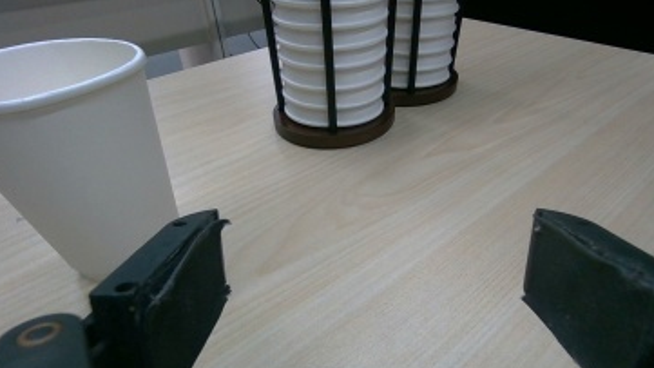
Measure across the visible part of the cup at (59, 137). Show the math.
Physical size ≈ 12.3 cm
Edges: (39, 42), (89, 278)
Apparent size = √((89 − 39)² + (278 − 42)²) = 241 px
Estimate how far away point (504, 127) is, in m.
0.328
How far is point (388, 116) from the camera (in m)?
0.325
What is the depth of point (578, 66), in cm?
43.3
